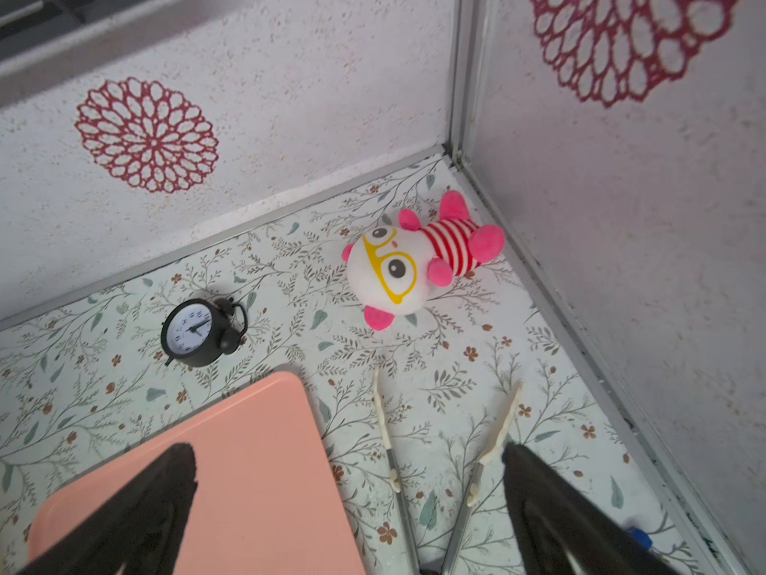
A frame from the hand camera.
- Planning a pinch grasp on the black clock located at (201, 336): how wide is it?
A) 0.116 metres
B) 0.233 metres
C) 0.467 metres
D) 0.937 metres
- A
- What's the spatial distance between the pink tray located at (268, 518) and the pink-and-white plush toy located at (402, 260)?
A) 0.315 metres
B) 0.558 metres
- A
- Distance from camera: which is greater, the pink-and-white plush toy located at (402, 260) or the black clock located at (201, 336)?
A) the pink-and-white plush toy
B) the black clock
- B
- How much distance separates the camera from the pink tray located at (268, 518)?
A) 1.839 metres
B) 0.362 metres
C) 1.070 metres
D) 0.622 metres
- B
